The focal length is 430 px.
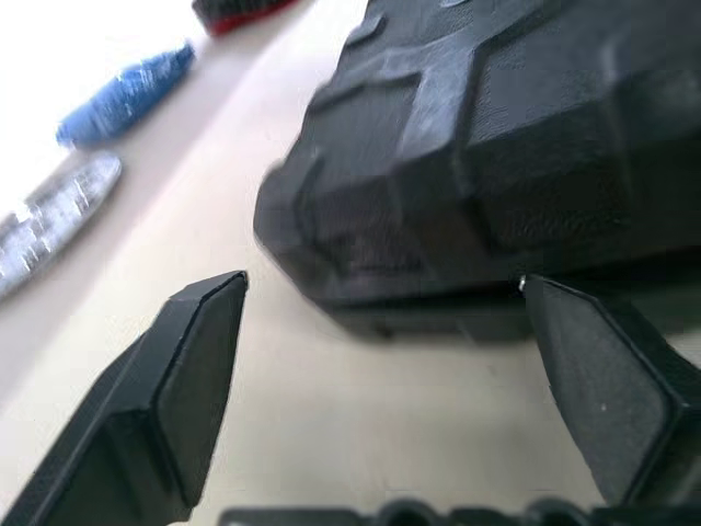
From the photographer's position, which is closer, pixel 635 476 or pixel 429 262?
pixel 635 476

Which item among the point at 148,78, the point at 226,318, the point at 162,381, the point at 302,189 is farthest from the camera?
the point at 148,78

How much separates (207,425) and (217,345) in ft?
0.047

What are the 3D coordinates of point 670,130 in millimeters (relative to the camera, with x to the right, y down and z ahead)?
(51, -22, 69)

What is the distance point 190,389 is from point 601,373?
68 millimetres

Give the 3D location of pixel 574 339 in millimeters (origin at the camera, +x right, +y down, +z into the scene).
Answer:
(42, 14, 81)

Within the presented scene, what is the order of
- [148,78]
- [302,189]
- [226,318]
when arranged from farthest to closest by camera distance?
[148,78]
[302,189]
[226,318]

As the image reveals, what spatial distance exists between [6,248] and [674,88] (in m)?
0.401

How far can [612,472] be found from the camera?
72 mm

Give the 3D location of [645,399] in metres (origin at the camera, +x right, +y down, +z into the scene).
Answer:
(0.043, 0.020, 0.063)

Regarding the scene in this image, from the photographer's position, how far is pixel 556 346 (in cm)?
8.7

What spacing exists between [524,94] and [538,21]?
0.020 meters

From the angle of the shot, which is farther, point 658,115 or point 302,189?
point 302,189

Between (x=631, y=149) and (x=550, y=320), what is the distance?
0.120 ft

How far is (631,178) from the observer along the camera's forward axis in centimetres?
7.2

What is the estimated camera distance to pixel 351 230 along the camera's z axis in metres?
0.107

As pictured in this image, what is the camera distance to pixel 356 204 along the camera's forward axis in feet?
0.329

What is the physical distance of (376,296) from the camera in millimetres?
122

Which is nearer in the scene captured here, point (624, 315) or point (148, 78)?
point (624, 315)

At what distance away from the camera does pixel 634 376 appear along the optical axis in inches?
2.56

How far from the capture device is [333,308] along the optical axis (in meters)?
0.132

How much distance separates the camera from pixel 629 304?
0.076 meters

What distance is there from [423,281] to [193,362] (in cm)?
5.7
